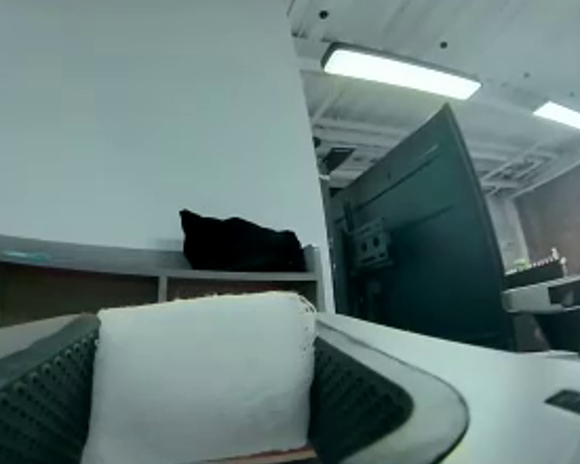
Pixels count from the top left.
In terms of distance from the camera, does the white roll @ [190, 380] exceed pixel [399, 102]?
nope
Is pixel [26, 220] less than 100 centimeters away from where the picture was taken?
yep
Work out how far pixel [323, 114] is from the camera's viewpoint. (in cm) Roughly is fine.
around 256 centimeters
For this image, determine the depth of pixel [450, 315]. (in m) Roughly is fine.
around 0.86 meters
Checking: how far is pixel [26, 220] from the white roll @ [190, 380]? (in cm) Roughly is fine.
around 63 centimeters
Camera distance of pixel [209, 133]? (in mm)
around 681 millimeters
